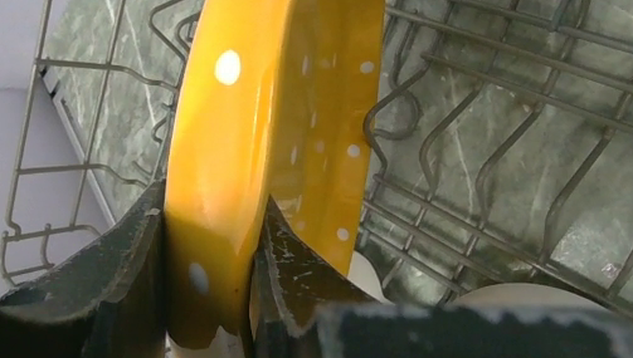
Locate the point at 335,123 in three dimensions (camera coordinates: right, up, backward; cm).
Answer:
(0.7, 2.3, -22.3)

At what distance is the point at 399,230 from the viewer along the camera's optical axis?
0.303m

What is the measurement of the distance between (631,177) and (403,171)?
10.0 cm

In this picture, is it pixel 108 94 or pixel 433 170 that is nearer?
pixel 433 170

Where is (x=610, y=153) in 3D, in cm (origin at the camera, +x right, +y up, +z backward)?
(12.3, 1.1, -24.8)

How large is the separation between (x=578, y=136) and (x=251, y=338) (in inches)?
7.86

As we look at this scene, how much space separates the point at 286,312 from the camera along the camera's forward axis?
0.070 meters

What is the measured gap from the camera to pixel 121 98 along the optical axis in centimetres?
43.7

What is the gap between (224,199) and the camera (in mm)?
103

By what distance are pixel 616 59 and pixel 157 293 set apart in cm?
21.8

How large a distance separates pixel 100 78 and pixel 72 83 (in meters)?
0.048

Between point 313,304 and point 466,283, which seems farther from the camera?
point 466,283

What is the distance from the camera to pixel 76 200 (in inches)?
17.19

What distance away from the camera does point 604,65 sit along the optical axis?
244mm

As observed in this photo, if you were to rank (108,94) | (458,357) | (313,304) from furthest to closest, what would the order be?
(108,94) → (313,304) → (458,357)

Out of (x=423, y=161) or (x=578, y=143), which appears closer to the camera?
(x=578, y=143)

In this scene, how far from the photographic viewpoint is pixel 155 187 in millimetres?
137

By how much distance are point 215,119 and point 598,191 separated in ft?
0.672

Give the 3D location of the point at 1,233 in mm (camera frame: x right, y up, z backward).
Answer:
(-270, -48, -438)

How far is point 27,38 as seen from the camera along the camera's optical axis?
19.12 inches

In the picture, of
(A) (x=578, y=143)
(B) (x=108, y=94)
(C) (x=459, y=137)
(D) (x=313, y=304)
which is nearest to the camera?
(D) (x=313, y=304)

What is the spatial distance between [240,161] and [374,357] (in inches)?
2.73

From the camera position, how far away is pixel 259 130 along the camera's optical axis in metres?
0.100
